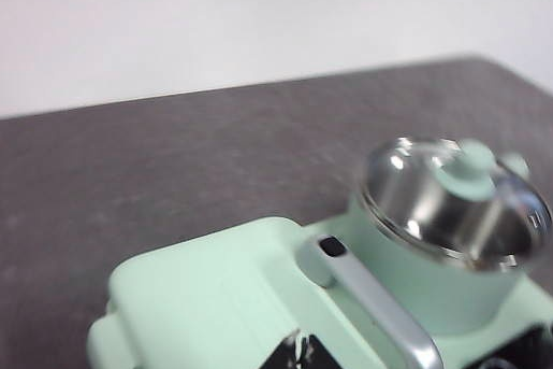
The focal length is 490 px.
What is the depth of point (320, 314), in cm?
35.2
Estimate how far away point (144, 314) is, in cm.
33.3
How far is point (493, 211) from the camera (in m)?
0.384
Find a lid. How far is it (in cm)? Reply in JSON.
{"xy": [462, 204], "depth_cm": 37.9}
